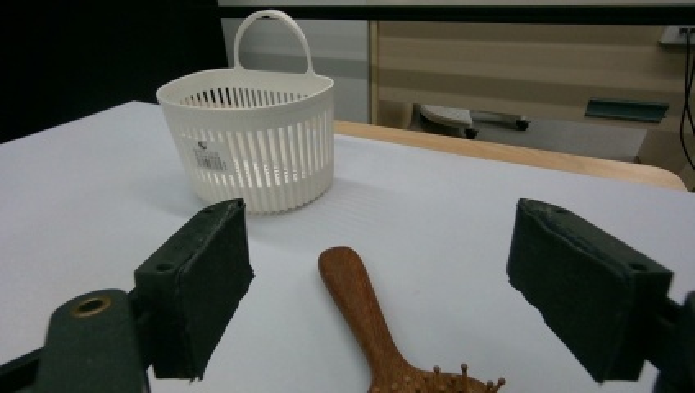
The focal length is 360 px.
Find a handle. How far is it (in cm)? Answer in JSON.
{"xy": [341, 267], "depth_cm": 23.7}
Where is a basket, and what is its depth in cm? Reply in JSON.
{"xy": [249, 118], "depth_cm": 26.5}
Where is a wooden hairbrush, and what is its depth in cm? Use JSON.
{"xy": [397, 377], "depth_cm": 16.5}
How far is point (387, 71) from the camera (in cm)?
146.1
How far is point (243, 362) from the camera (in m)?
0.198
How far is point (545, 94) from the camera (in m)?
1.260
